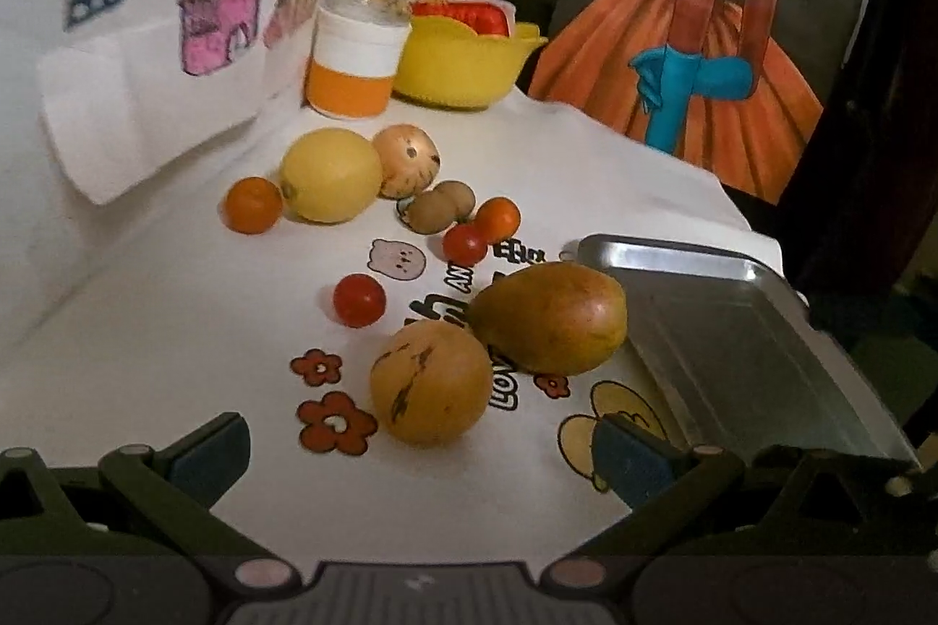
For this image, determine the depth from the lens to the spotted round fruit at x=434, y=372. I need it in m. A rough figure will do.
It's about 0.19 m away.
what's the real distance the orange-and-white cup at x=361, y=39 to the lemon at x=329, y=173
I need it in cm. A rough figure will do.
About 20 cm apart.
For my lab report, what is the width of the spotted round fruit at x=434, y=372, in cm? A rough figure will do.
Best guess: 5 cm.
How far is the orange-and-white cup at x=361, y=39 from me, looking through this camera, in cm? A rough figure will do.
Roughly 42 cm from the viewpoint.
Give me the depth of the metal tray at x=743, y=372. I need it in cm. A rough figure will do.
The metal tray at x=743, y=372 sits about 29 cm away.
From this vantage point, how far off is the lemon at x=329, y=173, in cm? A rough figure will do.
Looks like 29 cm.
